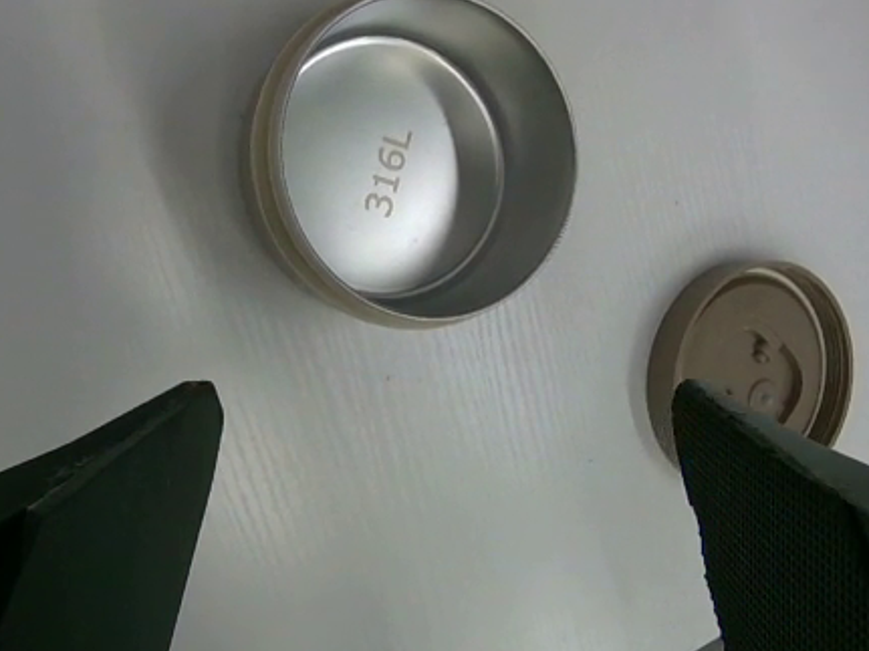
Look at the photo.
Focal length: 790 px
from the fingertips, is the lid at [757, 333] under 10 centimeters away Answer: no
